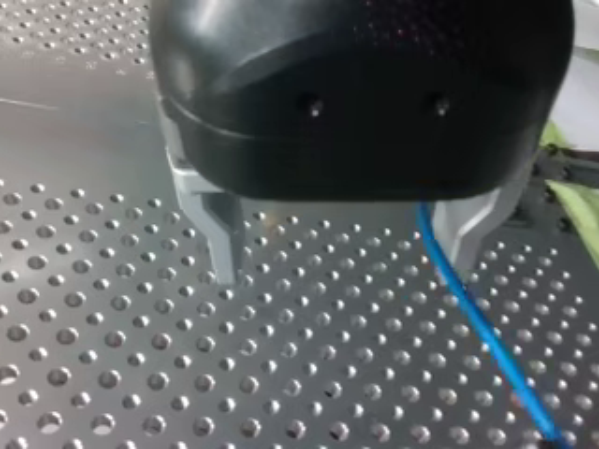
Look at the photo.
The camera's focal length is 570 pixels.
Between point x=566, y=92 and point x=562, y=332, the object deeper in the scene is point x=566, y=92.
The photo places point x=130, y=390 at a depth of 9.5 inches.
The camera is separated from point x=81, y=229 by 11.5 inches.
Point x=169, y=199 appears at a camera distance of 12.7 inches.
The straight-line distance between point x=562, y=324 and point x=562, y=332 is 0.3 inches.
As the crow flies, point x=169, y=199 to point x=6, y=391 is 5.3 inches.
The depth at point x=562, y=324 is 13.3 inches.
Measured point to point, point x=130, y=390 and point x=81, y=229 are 3.7 inches apart.
